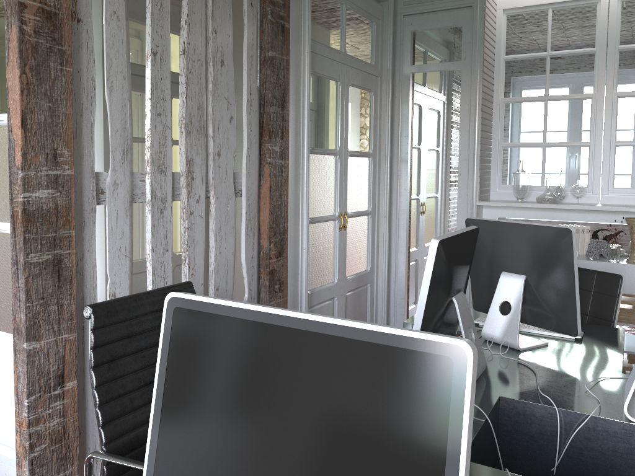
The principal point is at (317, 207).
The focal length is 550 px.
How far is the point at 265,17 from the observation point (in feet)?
8.89

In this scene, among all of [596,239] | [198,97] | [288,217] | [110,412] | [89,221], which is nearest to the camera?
[110,412]

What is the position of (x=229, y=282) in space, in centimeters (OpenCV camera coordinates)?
(-42, 36, 258)

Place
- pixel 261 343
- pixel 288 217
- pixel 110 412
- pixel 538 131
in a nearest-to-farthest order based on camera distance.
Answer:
pixel 261 343 → pixel 110 412 → pixel 288 217 → pixel 538 131

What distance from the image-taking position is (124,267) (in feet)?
6.71

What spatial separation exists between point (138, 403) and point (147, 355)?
142mm

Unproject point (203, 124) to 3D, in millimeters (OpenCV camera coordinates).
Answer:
(-493, -360, 2378)

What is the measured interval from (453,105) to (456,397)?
16.6ft

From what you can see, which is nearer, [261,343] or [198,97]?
[261,343]

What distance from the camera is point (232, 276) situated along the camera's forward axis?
2.60m

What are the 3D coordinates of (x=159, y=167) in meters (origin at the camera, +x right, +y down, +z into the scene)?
(-0.63, -0.16, 2.17)

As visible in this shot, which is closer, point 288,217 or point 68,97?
point 68,97

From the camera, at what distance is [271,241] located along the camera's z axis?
2794mm

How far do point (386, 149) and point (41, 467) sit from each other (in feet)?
9.60

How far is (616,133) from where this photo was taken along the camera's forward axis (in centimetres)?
368

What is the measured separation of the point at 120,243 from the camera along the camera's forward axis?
202 centimetres

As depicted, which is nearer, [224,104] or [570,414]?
[570,414]

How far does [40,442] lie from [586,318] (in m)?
2.49

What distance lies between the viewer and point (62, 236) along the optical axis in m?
1.77

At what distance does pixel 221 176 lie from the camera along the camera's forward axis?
98.2 inches

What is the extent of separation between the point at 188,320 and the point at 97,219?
3.13 metres

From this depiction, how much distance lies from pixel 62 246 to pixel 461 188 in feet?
9.23

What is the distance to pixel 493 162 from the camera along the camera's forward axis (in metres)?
4.08
